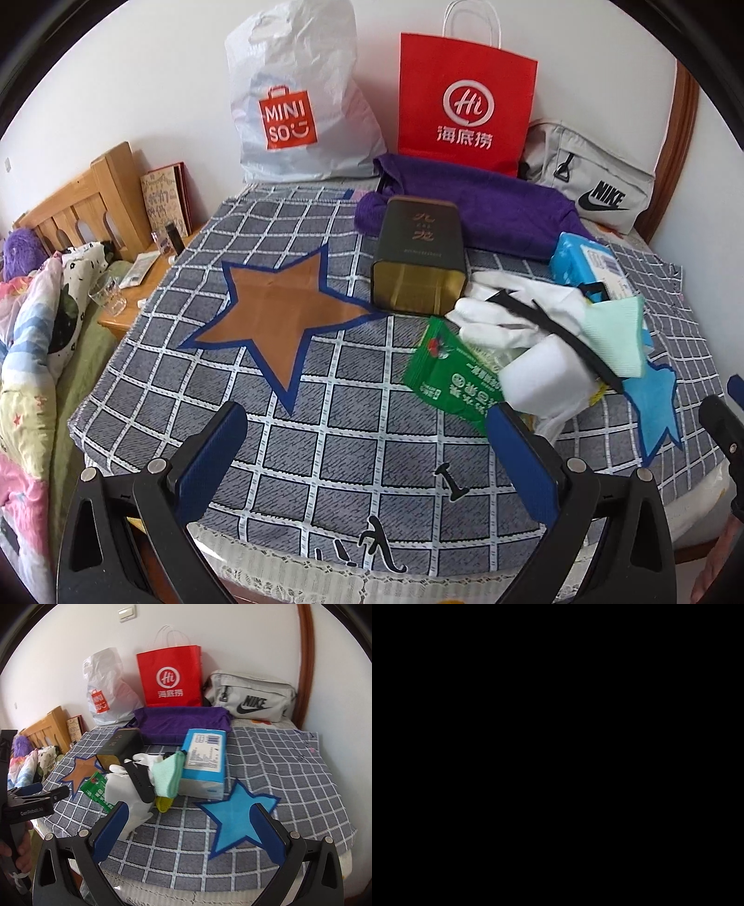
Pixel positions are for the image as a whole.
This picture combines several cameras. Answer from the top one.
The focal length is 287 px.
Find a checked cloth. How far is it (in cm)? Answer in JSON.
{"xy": [326, 446], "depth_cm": 18.9}
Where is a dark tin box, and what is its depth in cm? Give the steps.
Position in the image: (418, 256)
Endpoints: (374, 251), (465, 263)
Apparent span = √((465 - 374)² + (263 - 251)²) = 92 px
True span ≈ 7.6 cm
Distance = focal length · true span / apparent span = 287 · 7.6 / 92 = 23.7 cm
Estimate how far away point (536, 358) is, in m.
0.153
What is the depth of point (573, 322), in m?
0.193
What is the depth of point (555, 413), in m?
0.165
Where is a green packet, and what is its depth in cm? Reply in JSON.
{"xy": [447, 371], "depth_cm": 18.2}
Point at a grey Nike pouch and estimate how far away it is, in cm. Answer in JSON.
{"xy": [590, 186], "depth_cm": 36.9}
